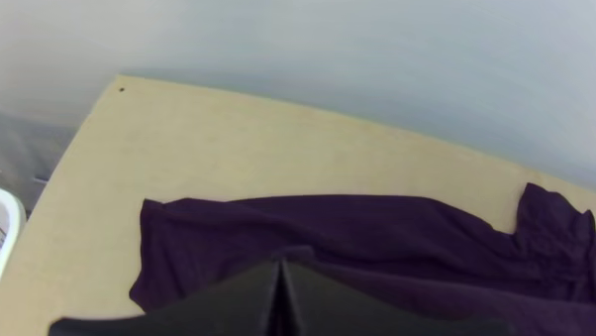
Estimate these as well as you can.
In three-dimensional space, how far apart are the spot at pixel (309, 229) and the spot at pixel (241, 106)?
174 mm.
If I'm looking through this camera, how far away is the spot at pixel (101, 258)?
268 mm.
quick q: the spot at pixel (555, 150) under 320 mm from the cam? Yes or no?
No.
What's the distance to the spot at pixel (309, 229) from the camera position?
308 mm.
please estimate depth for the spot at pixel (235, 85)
421 mm.
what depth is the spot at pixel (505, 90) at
370 mm.
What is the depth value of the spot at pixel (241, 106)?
396 mm.
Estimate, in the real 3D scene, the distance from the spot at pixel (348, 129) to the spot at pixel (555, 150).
347 mm.
